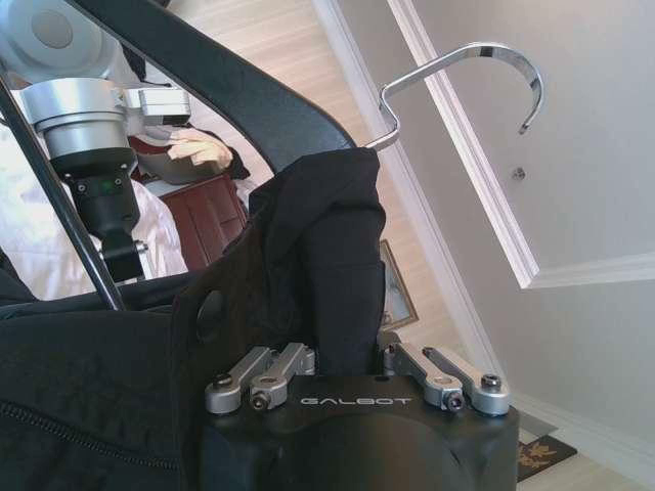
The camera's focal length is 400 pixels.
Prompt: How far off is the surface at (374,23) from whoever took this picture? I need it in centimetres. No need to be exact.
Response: Maybe 348 cm.

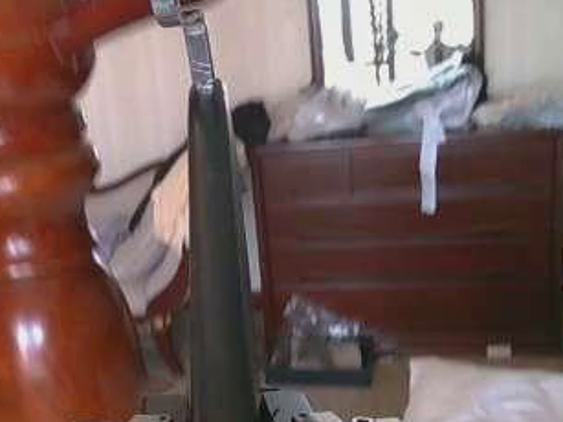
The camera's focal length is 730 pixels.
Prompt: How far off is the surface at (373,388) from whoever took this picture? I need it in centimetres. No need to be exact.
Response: Maybe 277 cm.

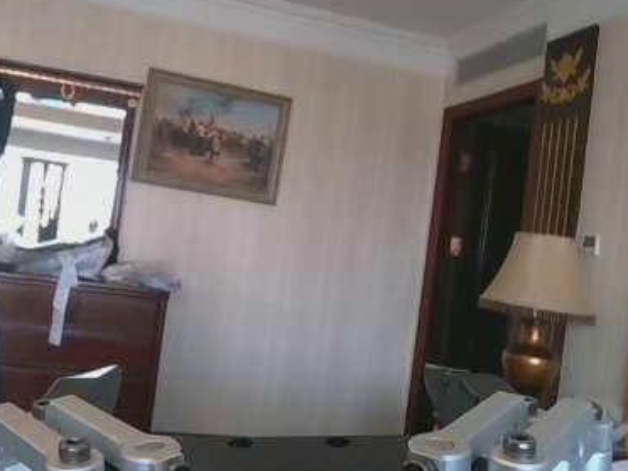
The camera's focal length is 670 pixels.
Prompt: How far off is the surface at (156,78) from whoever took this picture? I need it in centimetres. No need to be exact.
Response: Maybe 348 cm.

